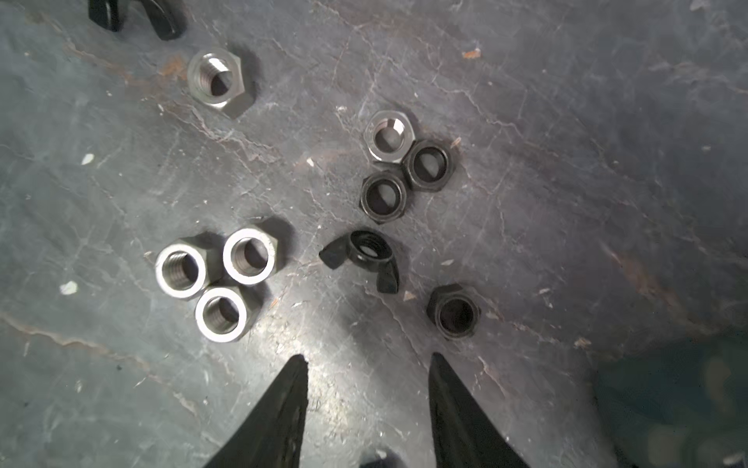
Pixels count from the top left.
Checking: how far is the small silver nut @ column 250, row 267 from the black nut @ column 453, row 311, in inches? about 3.8 inches
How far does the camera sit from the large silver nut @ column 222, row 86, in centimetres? about 12.4 centimetres
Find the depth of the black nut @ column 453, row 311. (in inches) about 4.8 inches
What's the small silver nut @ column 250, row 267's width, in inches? about 0.9 inches
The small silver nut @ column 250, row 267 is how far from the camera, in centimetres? about 12.4 centimetres
